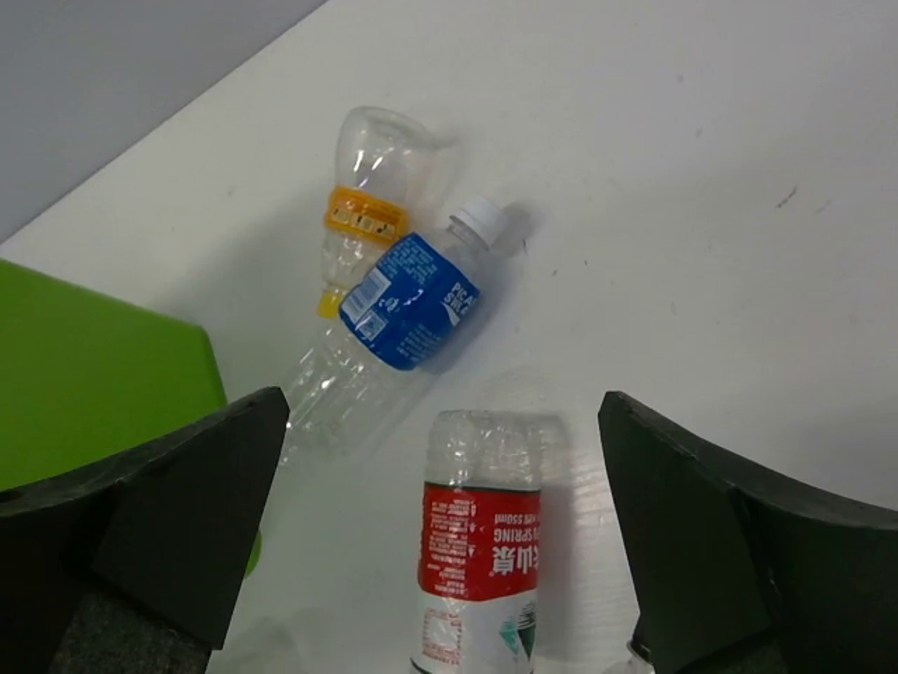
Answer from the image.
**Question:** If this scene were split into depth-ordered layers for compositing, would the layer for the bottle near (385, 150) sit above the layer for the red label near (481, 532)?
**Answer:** no

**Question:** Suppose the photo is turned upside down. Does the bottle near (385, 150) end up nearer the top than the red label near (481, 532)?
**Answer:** no

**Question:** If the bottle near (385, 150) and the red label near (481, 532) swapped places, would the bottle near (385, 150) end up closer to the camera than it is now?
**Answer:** yes

